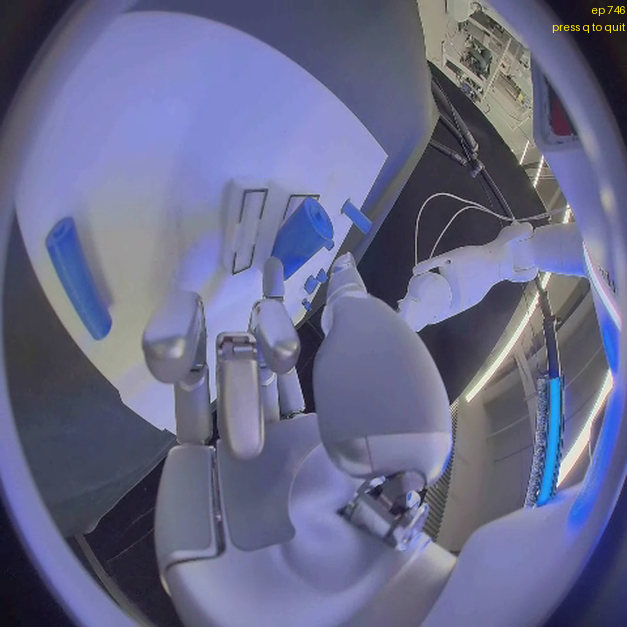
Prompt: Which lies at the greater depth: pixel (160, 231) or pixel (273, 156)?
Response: pixel (273, 156)

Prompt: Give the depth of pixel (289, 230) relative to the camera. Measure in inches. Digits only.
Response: 4.8

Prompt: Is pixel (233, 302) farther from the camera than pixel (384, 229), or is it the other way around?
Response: pixel (384, 229)

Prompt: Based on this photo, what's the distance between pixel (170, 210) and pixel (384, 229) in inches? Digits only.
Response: 28.8

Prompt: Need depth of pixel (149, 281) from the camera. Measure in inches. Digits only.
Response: 3.1

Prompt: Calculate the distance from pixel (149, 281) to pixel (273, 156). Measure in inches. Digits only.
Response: 3.9

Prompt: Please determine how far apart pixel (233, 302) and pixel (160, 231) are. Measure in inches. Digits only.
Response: 4.0

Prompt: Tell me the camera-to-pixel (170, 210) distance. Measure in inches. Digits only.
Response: 2.7

